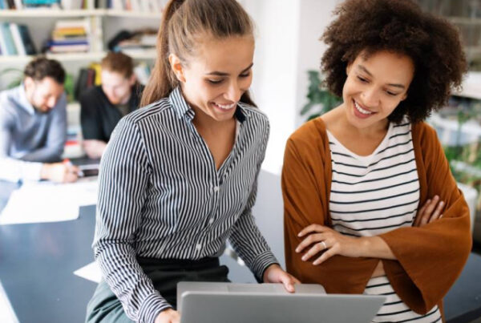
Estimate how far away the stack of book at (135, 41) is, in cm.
466.4
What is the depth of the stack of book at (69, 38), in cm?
435.2
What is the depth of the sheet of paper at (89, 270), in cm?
184.2
